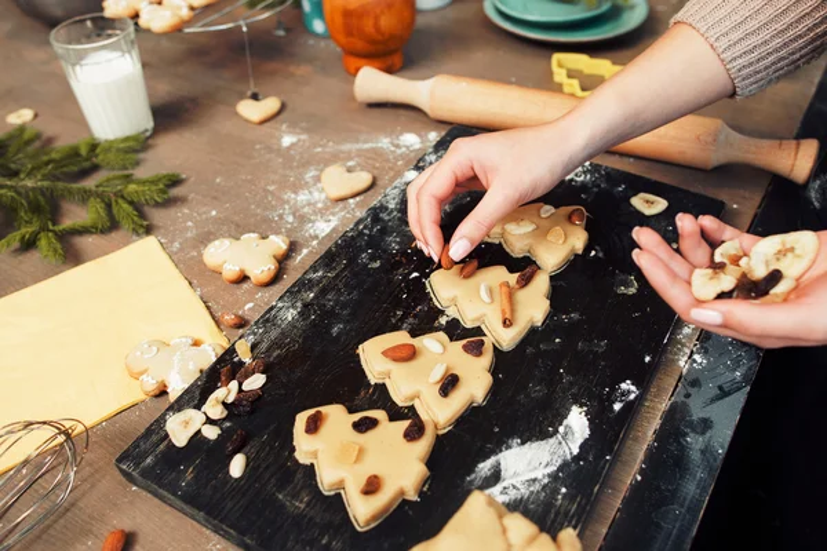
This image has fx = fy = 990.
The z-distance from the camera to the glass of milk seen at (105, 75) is 34 inches.
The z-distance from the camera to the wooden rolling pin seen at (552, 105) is 33 inches.
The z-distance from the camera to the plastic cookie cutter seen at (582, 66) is 38 inches.
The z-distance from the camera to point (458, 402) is 25 inches.
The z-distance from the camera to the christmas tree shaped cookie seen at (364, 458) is 25 inches.
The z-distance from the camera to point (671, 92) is 28 inches.
